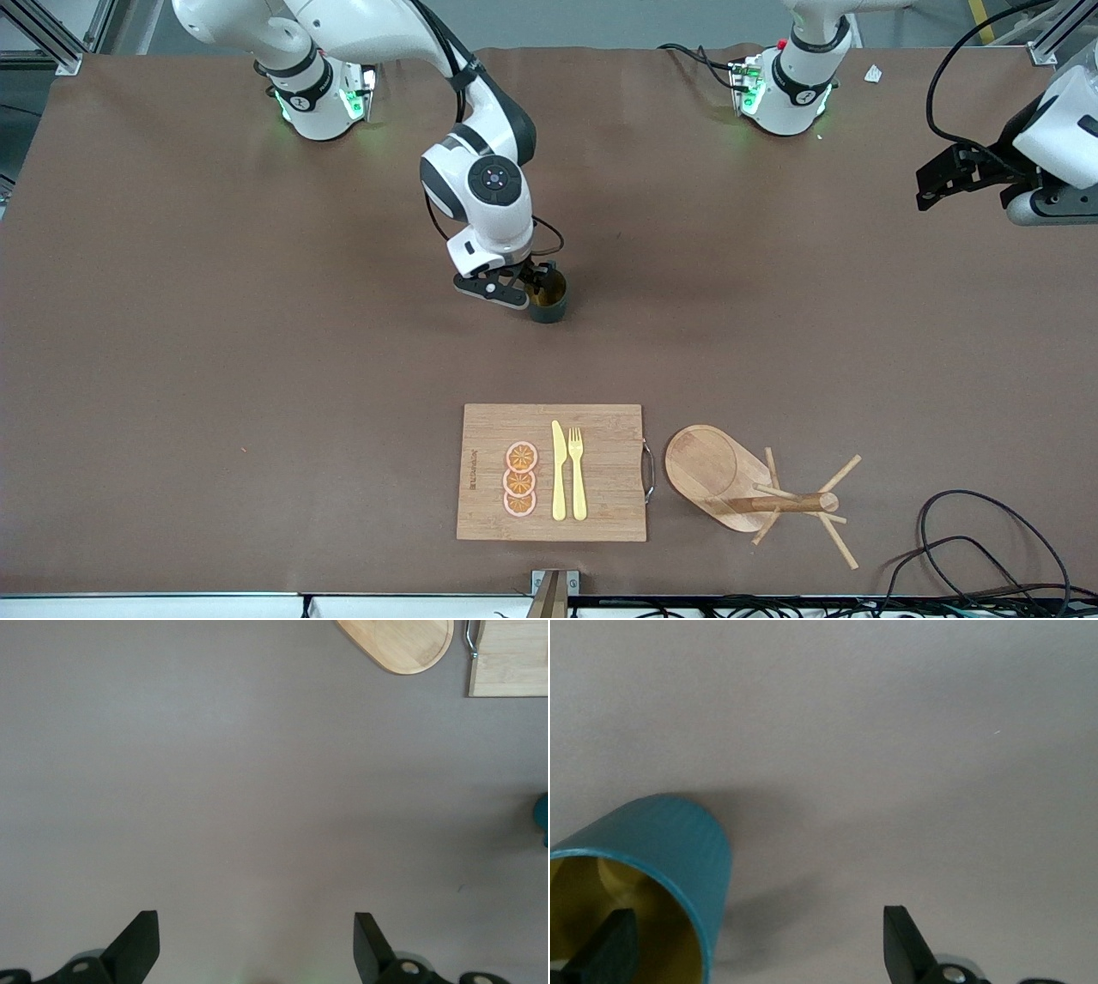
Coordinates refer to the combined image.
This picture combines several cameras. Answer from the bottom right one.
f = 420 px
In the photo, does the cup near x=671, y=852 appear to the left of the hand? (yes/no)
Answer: Yes.
